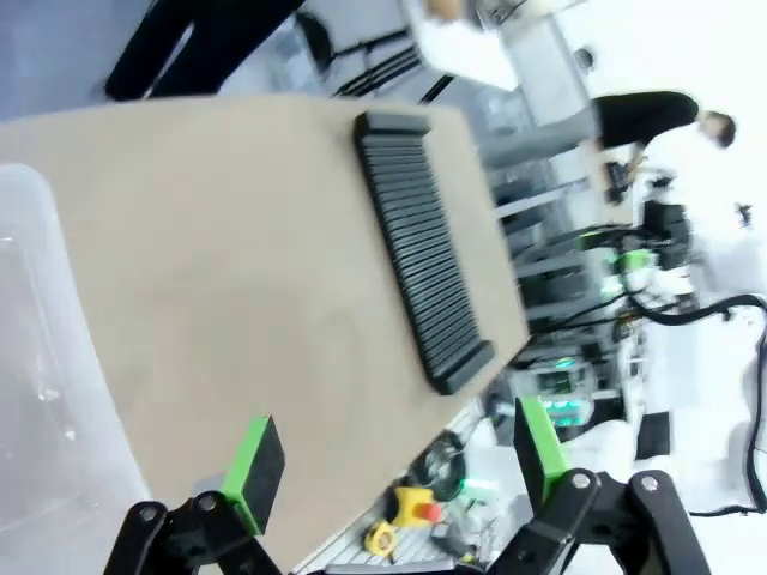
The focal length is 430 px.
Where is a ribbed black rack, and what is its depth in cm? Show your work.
Position in the image: (453, 352)
Opposite edges: (385, 114), (464, 384)
Size in the image = sqrt((464 - 385)**2 + (384 - 114)**2) = 281 px
Actual size ~ 48.1 cm
Depth = focal length * actual size / size in the image = 430 * 48.1 / 281 = 73.6 cm
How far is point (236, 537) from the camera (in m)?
0.087
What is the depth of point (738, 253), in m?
0.487
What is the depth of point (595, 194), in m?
2.014
